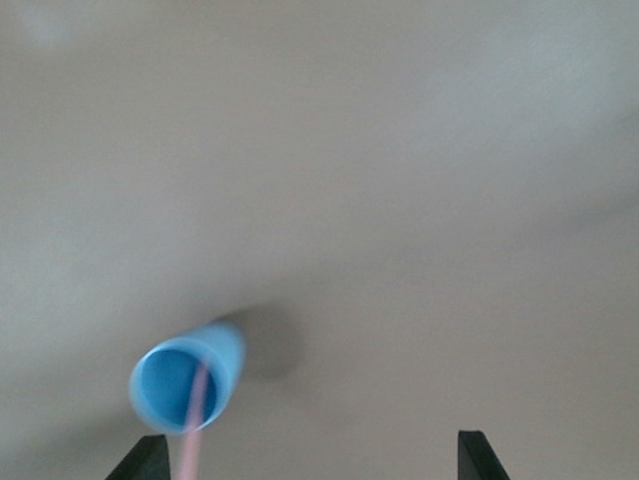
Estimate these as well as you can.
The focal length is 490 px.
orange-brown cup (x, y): No orange-brown cup in this image.
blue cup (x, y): 186,378
